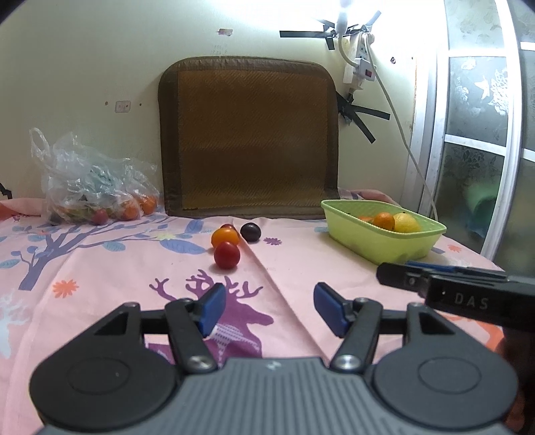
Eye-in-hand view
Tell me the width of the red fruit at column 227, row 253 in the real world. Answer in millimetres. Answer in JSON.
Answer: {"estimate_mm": 29}
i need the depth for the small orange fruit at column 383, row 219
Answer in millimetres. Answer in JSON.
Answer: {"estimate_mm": 311}
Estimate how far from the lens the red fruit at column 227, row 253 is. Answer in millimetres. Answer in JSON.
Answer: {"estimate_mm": 259}
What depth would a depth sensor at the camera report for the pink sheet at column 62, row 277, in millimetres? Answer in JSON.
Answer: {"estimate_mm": 191}
